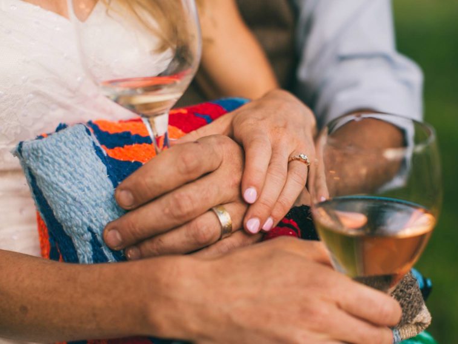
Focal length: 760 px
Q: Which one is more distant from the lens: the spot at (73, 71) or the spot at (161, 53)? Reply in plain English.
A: Of the spot at (73, 71) and the spot at (161, 53), the one sitting further away is the spot at (73, 71).
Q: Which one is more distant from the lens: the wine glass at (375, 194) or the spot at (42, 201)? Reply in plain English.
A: Of the wine glass at (375, 194) and the spot at (42, 201), the one sitting further away is the spot at (42, 201).
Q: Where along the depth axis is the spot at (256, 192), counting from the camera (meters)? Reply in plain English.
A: Relative to the camera, the spot at (256, 192) sits at a depth of 0.548 metres.
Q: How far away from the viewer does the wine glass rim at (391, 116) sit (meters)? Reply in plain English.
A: The distance from the camera to the wine glass rim at (391, 116) comes out to 0.486 metres.
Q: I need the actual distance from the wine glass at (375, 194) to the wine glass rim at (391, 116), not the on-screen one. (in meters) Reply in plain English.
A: Between the wine glass at (375, 194) and the wine glass rim at (391, 116), the distance is 0.053 metres.
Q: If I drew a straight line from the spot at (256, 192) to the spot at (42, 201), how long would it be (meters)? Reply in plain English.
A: The distance of the spot at (256, 192) from the spot at (42, 201) is about 0.155 metres.
